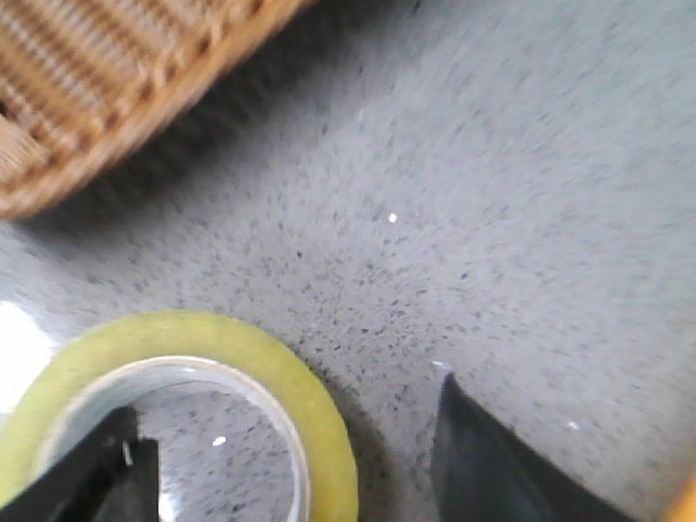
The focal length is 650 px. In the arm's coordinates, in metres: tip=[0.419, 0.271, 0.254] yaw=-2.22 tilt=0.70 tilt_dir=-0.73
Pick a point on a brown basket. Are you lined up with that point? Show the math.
Brown basket: at (12, 82)
Going straight down, the gripper lands at: (272, 477)
Error right in the image ~ -0.098 m
Error up in the image ~ 0.146 m
Image right, in the arm's axes = (cos(yaw), sin(yaw)) = (cos(-2.22), sin(-2.22)) = (-0.605, -0.797)
Image up, in the arm's axes = (-sin(yaw), cos(yaw)) = (0.797, -0.605)
Move = error right * image right + error up * image up = -0.098 * (-0.605, -0.797) + 0.146 * (0.797, -0.605) = (0.176, -0.010) m
New position = tip + move = (0.419, 0.271) + (0.176, -0.010) = (0.595, 0.261) m
Distance to move = sqrt(0.176**2 + (-0.010)**2) = 0.176 m
Lined up (within 0.02 m)? 0.176 >= 0.02, so no
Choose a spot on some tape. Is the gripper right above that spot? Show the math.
Tape: at (173, 333)
Going straight down, the gripper lands at: (272, 477)
Error right in the image ~ -0.031 m
Error up in the image ~ 0.041 m
Image right, in the arm's axes = (cos(yaw), sin(yaw)) = (cos(-2.22), sin(-2.22)) = (-0.605, -0.797)
Image up, in the arm's axes = (-sin(yaw), cos(yaw)) = (0.797, -0.605)
Move = error right * image right + error up * image up = -0.031 * (-0.605, -0.797) + 0.041 * (0.797, -0.605) = (0.051, 0.000) m
New position = tip + move = (0.419, 0.271) + (0.051, 0.000) = (0.470, 0.271) m
Distance to move = sqrt(0.051**2 + 0.000**2) = 0.051 m
Lined up (within 0.02 m)? 0.051 >= 0.02, so no
